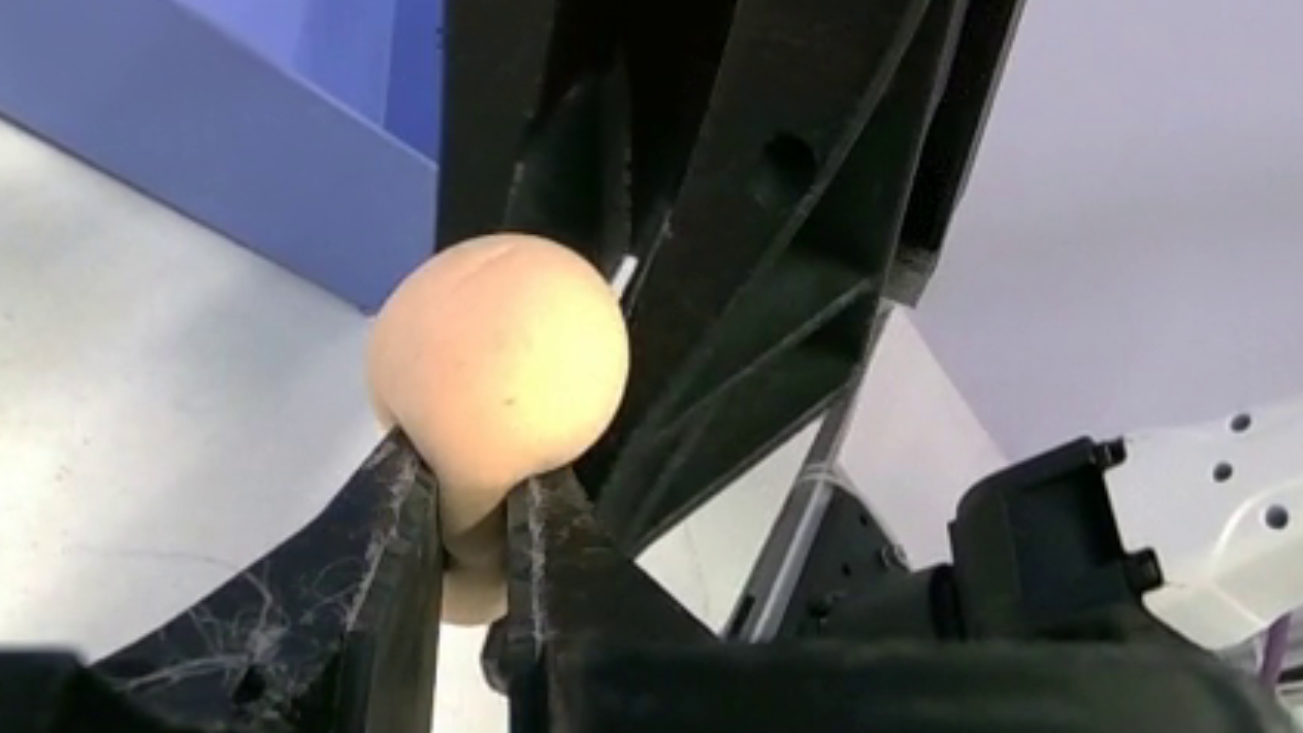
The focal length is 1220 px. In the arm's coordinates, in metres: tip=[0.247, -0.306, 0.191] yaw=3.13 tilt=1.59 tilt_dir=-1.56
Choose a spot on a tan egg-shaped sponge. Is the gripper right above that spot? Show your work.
Tan egg-shaped sponge: pixel (499, 344)
Going straight down, the gripper lands at: (473, 468)
Offset right in the picture ≈ -0.013 m (as if seen from straight overhead; perspective puts the point's pixel right of the landing spot)
Offset up in the picture ≈ 0.001 m
Picture right, in the arm's axes = (cos(yaw), sin(yaw)) = (cos(3.13), sin(3.13)) = (-1.000, 0.012)
Picture up, in the arm's axes = (-sin(yaw), cos(yaw)) = (-0.012, -1.000)
Move = offset right · picture right + offset up · picture up = -0.013 · (-1.000, 0.012) + 0.001 · (-0.012, -1.000) = (0.013, -0.001) m
New position = tip + move = (0.247, -0.306) + (0.013, -0.001) = (0.260, -0.307) m
Distance to move = √(0.013² + (-0.001)²) = 0.013 m
Lined up (within 0.02 m)? 0.013 < 0.02, so yes
